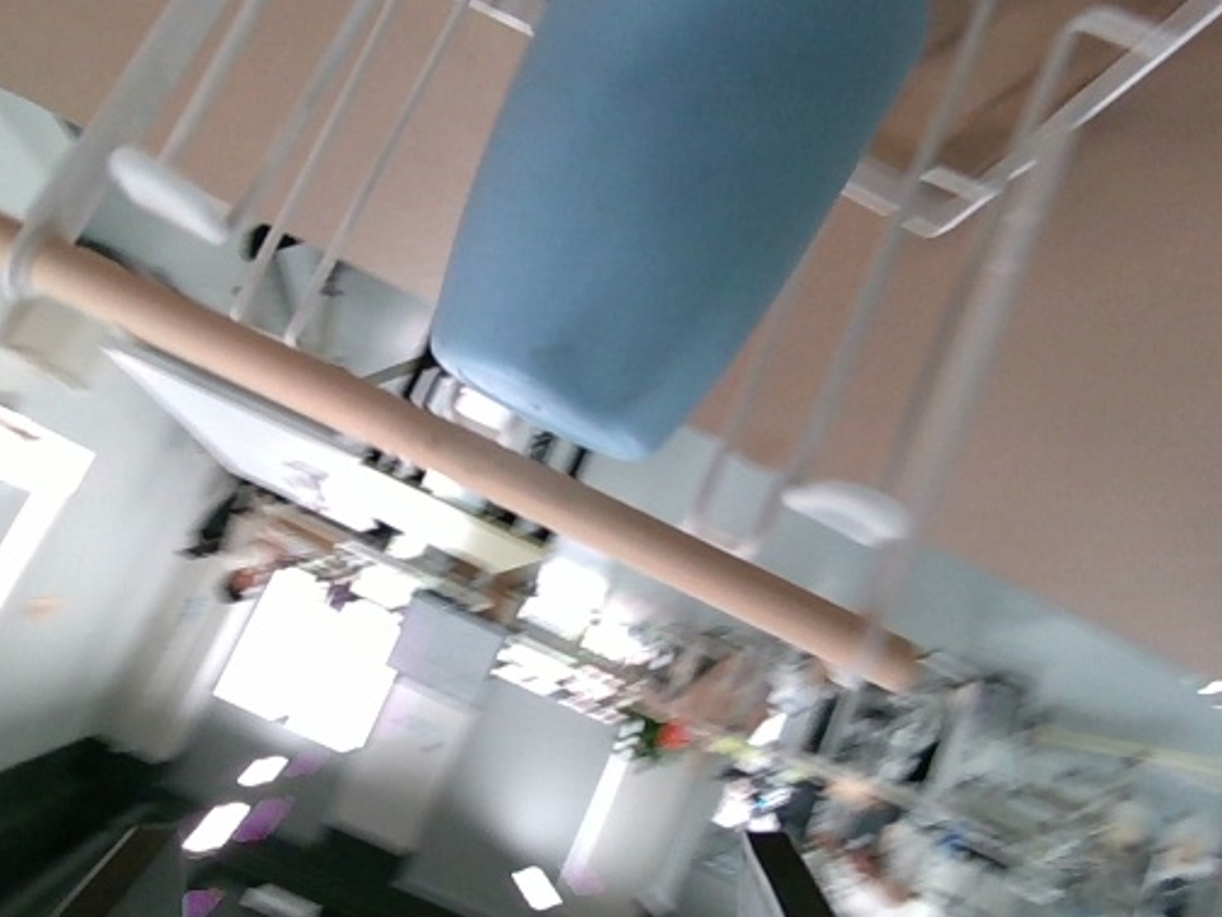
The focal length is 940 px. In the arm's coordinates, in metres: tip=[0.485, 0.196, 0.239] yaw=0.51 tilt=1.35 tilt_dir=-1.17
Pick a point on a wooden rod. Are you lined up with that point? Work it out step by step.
Wooden rod: at (69, 272)
Going straight down, the gripper lands at: (692, 331)
Offset right in the image ≈ -0.132 m
Offset up in the image ≈ -0.028 m (as if seen from straight overhead; perspective puts the point's pixel above the landing spot)
Image right, in the arm's axes = (cos(yaw), sin(yaw)) = (cos(0.51), sin(0.51)) = (0.873, 0.488)
Image up, in the arm's axes = (-sin(yaw), cos(yaw)) = (-0.488, 0.873)
Move = offset right × image right + offset up × image up = -0.132 × (0.873, 0.488) + (-0.028) × (-0.488, 0.873) = (-0.102, -0.089) m
Goal = tip + move = (0.485, 0.196) + (-0.102, -0.089) = (0.383, 0.107) m
Length of the move = √((-0.102)² + (-0.089)²) = 0.135 m
Lined up (within 0.02 m)? 0.135 ≥ 0.02, so no
